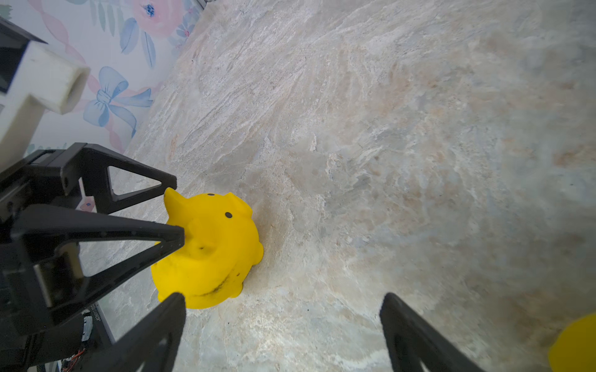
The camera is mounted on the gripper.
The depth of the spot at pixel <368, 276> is twenty centimetres.
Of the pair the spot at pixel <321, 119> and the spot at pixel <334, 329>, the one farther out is the spot at pixel <321, 119>.
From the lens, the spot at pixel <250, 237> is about twenty-two centimetres away.
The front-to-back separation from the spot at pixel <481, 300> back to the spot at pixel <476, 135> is four centimetres.
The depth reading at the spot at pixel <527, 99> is nineteen centimetres.
